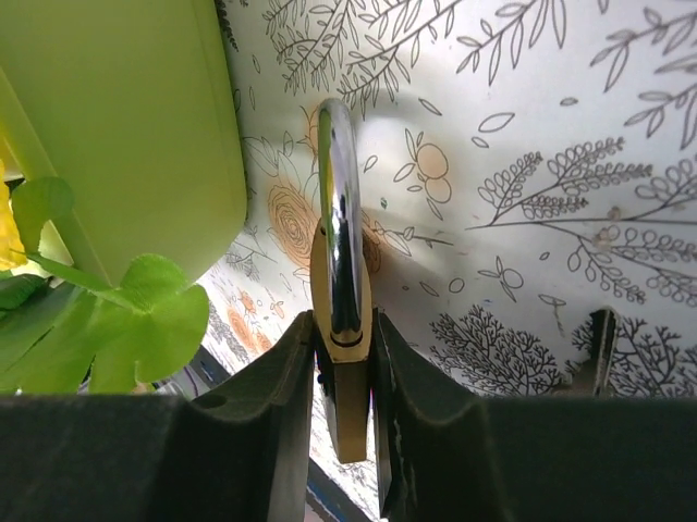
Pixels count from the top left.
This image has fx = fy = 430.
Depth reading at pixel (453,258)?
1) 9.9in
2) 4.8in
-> 2) 4.8in
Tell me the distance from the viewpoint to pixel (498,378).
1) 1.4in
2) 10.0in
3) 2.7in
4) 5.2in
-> 4) 5.2in
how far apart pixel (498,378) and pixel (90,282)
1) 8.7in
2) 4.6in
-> 2) 4.6in
